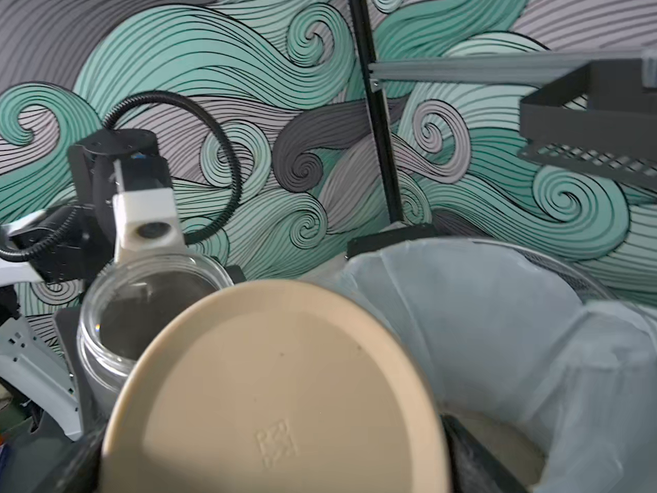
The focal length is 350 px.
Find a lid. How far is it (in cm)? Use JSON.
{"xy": [274, 442], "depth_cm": 7.8}
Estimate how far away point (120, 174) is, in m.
0.20
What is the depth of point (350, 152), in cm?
93.4
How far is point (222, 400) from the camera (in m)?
0.08
